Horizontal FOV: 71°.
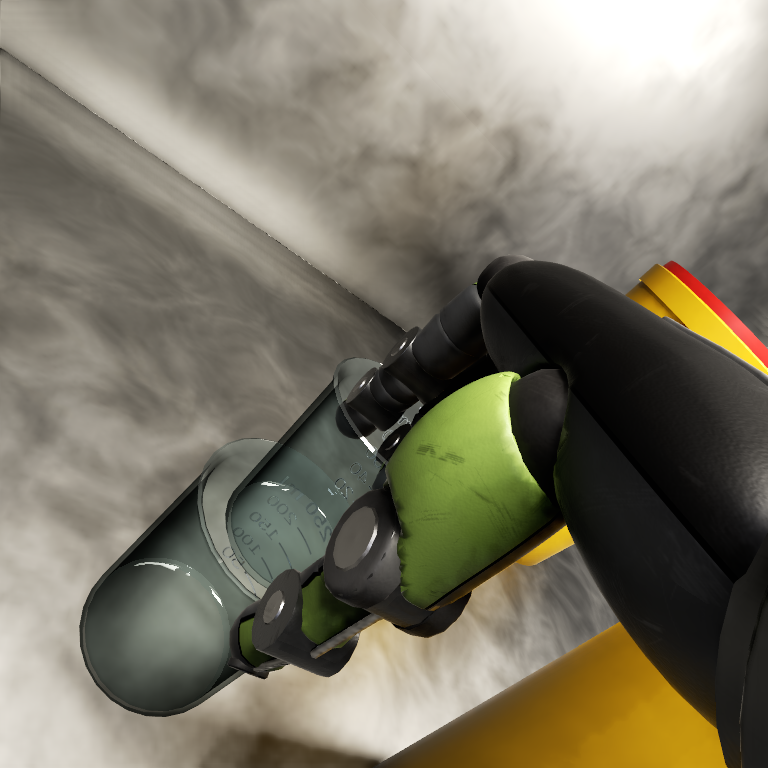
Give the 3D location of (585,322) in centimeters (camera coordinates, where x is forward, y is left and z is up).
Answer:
(9.3, -3.5, 1.1)

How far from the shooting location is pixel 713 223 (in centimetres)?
67.2

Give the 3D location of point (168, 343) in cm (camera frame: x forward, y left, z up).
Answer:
(36.5, 14.6, 2.7)

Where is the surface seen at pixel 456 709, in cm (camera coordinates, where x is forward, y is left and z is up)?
(33.4, -4.5, -20.1)

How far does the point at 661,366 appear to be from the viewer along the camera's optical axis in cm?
7.6

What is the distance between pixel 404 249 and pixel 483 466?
0.573 metres

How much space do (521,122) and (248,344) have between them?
0.369 meters

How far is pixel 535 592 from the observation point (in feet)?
1.648

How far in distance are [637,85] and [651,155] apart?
0.268ft

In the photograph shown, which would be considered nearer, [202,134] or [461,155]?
[202,134]

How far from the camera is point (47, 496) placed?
0.790 ft

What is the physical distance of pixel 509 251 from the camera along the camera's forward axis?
25.85 inches

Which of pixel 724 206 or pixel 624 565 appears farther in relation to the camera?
pixel 724 206

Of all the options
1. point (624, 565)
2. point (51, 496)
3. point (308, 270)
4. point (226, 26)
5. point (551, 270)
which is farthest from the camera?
point (308, 270)

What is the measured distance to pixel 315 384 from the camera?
1.526 ft

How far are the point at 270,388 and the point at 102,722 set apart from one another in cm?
24.7

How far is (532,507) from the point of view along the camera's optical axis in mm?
87

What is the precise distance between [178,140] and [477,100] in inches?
11.67

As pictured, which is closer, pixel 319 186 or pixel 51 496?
pixel 51 496

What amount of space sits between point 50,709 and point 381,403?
16.3 centimetres

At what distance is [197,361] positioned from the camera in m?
0.374

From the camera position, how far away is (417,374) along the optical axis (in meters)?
0.159

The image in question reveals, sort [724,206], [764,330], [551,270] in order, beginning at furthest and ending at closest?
1. [764,330]
2. [724,206]
3. [551,270]
